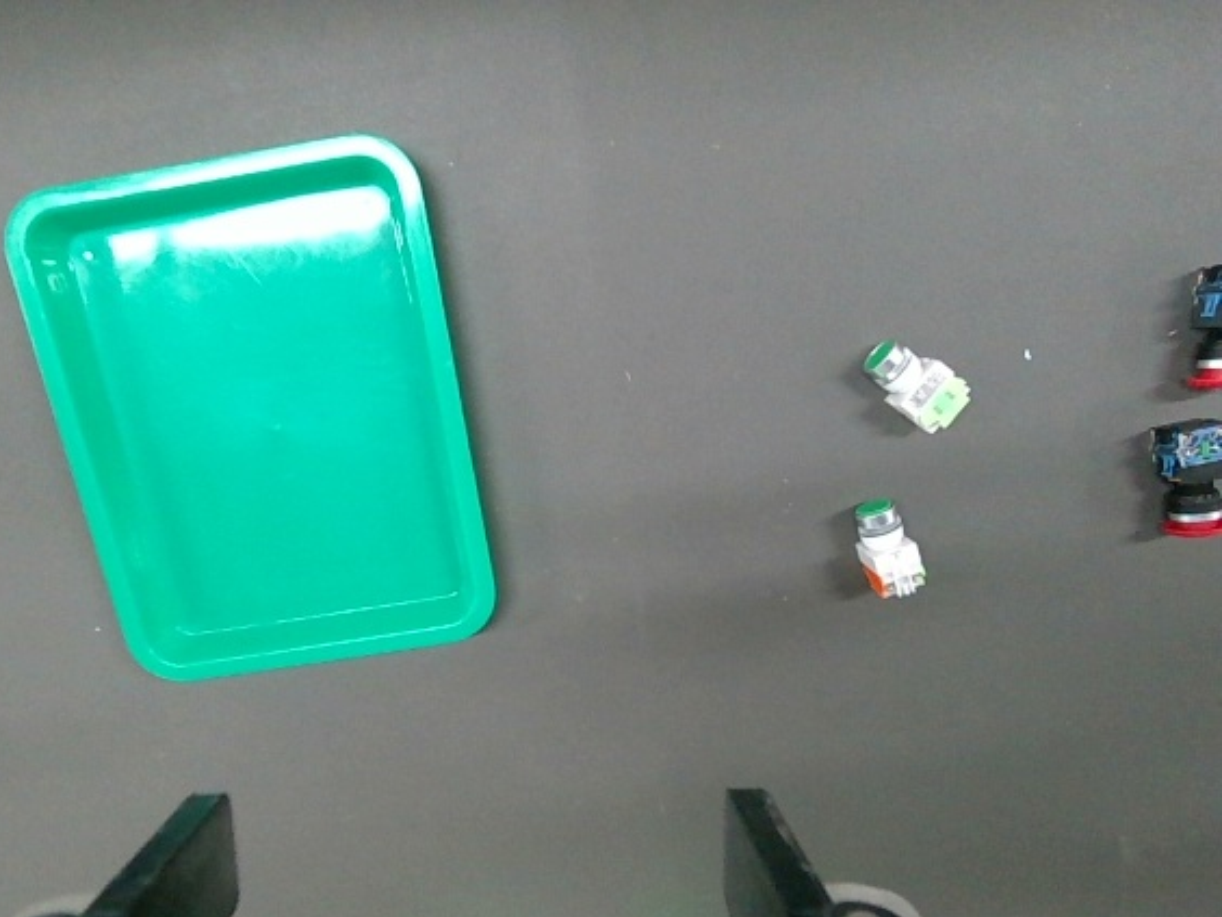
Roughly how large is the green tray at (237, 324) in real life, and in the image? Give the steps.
True size: about 33.3 cm
Edges: (204, 163), (295, 664)
Apparent size = sqrt((295 - 204)^2 + (664 - 163)^2) = 509 px
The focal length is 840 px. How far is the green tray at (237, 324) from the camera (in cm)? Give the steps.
Distance from the camera = focal length * true size / apparent size = 840 * 33.3 / 509 = 55.0 cm
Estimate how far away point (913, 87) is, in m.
0.517
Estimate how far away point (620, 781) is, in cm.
65.0
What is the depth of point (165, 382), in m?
0.566
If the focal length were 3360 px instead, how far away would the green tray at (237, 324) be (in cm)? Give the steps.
Distance from the camera = focal length * true size / apparent size = 3360 * 33.3 / 509 = 219.8 cm
